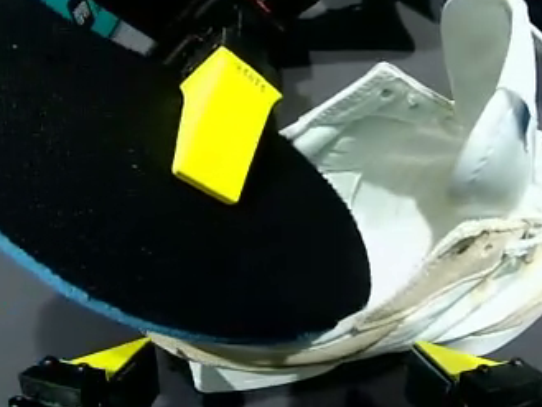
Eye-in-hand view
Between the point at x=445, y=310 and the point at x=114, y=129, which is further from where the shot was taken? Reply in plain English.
The point at x=445, y=310 is farther.
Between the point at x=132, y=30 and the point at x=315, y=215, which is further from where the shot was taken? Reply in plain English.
The point at x=132, y=30 is farther.
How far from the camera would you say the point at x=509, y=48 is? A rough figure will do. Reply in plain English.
Around 3 inches.
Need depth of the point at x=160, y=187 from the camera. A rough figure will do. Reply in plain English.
About 3 inches from the camera.
